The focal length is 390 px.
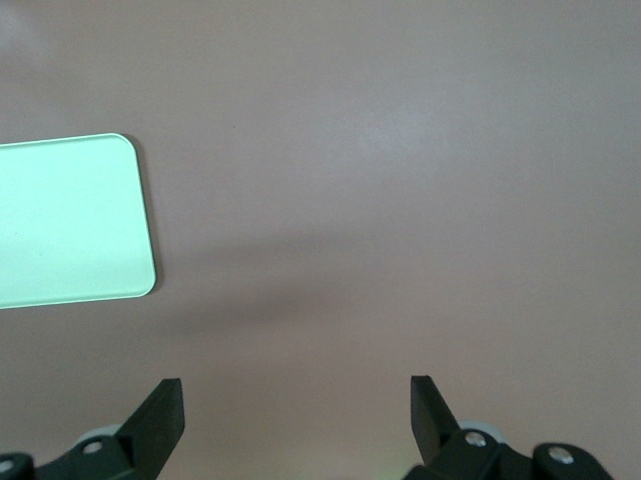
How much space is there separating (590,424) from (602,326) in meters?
0.18

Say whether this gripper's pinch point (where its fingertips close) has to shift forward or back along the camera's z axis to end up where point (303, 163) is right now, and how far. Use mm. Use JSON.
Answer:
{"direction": "forward", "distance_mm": 439}

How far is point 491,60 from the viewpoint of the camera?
56.8 cm

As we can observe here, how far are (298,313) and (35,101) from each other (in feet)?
1.75

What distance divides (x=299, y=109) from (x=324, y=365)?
41.9 centimetres

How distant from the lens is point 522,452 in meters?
0.67

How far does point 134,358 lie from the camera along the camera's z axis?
66.8 cm

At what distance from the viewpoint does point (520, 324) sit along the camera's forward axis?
63.2 cm

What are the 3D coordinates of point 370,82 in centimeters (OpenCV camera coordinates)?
(7.0, -23.9, 57.9)

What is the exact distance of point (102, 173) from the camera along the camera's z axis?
61.3 cm

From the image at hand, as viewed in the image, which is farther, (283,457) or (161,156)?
(283,457)

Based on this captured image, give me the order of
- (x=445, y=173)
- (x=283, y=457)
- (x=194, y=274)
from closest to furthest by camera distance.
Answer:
(x=445, y=173) < (x=194, y=274) < (x=283, y=457)

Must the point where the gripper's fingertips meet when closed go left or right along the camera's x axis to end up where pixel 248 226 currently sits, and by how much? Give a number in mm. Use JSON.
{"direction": "left", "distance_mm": 108}

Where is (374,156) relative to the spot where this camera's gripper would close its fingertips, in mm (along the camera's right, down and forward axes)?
(89, -191, 433)

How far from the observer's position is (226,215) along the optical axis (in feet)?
2.04

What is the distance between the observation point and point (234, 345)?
2.156ft

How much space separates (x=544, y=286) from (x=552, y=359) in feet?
0.42

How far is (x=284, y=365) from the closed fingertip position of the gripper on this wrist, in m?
0.52

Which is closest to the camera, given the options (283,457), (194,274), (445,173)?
(445,173)

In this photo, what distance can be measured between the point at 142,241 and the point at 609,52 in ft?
2.51

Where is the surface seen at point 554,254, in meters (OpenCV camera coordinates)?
(0.368, 0.021, 0.612)

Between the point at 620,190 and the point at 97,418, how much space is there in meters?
0.96

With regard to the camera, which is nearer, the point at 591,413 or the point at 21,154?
the point at 21,154

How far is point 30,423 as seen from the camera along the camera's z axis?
27.43 inches

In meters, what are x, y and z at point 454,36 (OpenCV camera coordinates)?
(0.192, -0.301, 0.564)

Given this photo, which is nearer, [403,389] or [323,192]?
[323,192]

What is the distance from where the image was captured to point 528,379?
0.65 meters
